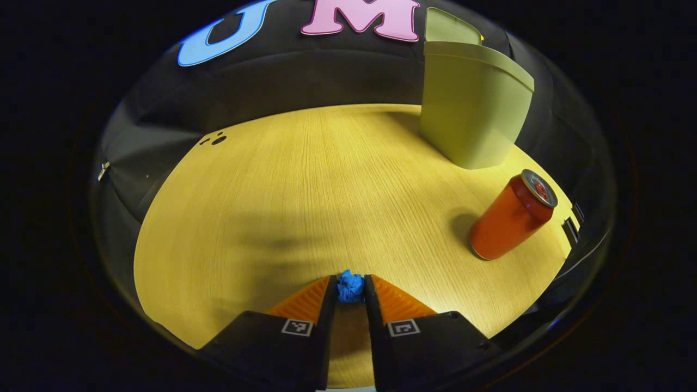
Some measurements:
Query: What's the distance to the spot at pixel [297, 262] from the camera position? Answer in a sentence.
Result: The spot at pixel [297, 262] has a depth from the camera of 16.3 cm.
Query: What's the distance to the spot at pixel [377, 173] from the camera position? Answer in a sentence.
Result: The spot at pixel [377, 173] has a depth from the camera of 26.1 cm.
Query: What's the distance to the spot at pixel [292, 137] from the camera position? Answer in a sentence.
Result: The spot at pixel [292, 137] has a depth from the camera of 35.1 cm.
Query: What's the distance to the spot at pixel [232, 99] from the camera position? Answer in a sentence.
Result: The spot at pixel [232, 99] has a depth from the camera of 36.0 cm.
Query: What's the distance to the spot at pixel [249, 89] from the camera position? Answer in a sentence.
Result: The spot at pixel [249, 89] has a depth from the camera of 35.2 cm.
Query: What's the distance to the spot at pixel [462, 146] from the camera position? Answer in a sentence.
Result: The spot at pixel [462, 146] has a depth from the camera of 25.6 cm.
